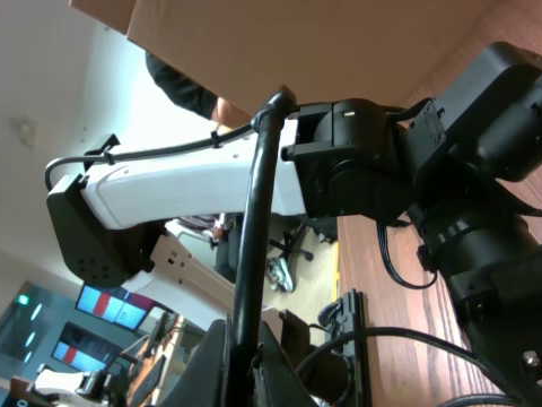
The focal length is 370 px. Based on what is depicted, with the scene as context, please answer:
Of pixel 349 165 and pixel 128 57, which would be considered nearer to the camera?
pixel 349 165

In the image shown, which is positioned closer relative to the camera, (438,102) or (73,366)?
(438,102)

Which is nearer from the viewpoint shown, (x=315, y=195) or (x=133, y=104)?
(x=315, y=195)

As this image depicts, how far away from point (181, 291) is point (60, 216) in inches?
5.45

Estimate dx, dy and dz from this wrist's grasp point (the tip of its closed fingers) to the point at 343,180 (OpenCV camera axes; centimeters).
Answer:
(5.3, -4.9, 14.2)

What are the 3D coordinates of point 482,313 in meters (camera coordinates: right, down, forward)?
(0.110, 0.058, 0.199)

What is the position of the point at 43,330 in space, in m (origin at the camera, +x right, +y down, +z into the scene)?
(-2.504, 1.400, 3.823)

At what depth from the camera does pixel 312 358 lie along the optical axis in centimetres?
47.7

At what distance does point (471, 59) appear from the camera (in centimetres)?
64.6

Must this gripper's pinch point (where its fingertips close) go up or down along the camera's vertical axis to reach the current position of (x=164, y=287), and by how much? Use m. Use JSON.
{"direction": "down", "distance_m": 0.050}

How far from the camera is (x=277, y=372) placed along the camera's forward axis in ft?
0.214

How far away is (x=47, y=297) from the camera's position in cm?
401.7

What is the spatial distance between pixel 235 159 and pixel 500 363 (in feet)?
0.617

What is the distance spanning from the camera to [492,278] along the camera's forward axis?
189 millimetres

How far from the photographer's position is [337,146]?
0.229 metres

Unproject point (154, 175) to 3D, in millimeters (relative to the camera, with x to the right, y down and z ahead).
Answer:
(-87, -21, 268)

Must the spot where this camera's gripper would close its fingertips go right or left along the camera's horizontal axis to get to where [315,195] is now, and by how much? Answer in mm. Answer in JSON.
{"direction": "right", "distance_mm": 37}

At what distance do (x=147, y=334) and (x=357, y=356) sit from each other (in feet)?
5.660

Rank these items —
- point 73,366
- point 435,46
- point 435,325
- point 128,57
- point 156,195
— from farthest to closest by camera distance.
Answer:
point 128,57 > point 73,366 > point 435,46 > point 435,325 > point 156,195

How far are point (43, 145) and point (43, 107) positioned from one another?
1.110ft

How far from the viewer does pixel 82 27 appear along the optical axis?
2402 mm

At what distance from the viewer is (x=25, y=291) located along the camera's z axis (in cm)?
390.6

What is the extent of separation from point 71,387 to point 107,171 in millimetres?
1116

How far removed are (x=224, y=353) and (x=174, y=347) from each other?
168.9 cm

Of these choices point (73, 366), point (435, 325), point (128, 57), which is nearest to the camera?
point (435, 325)

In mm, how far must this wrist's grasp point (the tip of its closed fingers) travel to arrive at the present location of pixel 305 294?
2396

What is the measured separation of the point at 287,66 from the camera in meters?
0.768
